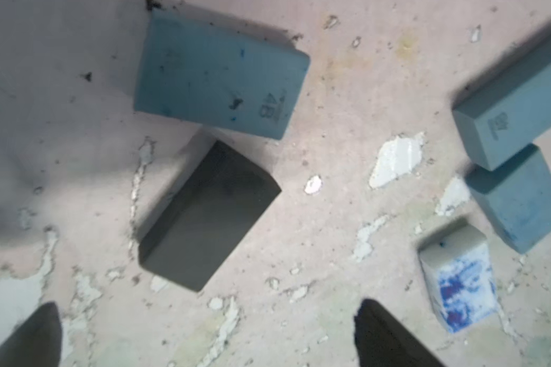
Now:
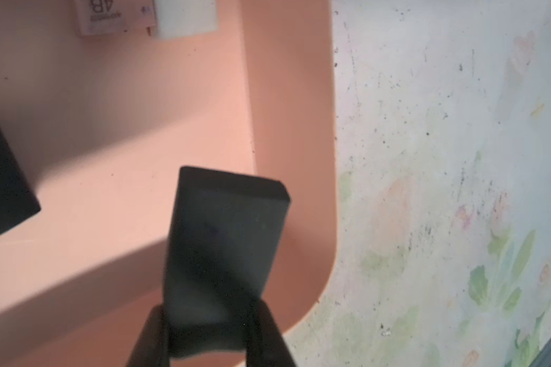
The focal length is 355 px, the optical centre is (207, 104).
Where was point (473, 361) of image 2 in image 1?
out of view
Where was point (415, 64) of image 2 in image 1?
out of view
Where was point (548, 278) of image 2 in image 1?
out of view
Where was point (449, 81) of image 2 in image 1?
out of view
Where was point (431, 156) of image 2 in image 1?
out of view
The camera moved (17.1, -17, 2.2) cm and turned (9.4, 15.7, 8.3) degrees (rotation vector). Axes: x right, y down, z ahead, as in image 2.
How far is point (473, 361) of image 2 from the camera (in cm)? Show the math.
In image 1: out of view, so can't triangulate
Estimated depth ≈ 33.8 cm
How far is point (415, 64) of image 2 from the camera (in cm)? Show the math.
In image 1: out of view, so can't triangulate
Estimated depth ≈ 21.3 cm
